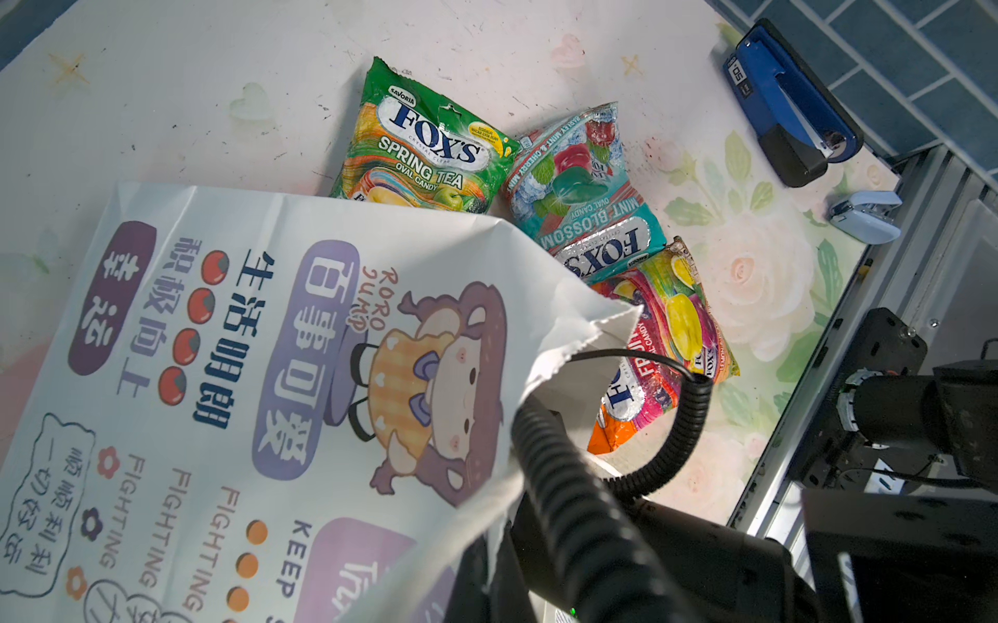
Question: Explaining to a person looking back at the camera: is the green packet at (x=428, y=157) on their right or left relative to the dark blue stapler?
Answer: right

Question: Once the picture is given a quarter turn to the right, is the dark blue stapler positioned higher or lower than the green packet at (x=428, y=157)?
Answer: lower

